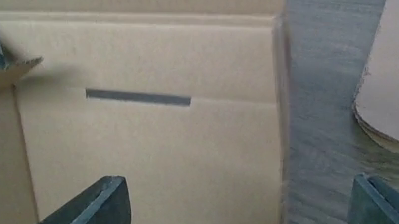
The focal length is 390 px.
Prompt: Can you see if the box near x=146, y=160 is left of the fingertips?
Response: yes

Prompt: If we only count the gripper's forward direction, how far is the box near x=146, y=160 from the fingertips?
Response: 0.07 m

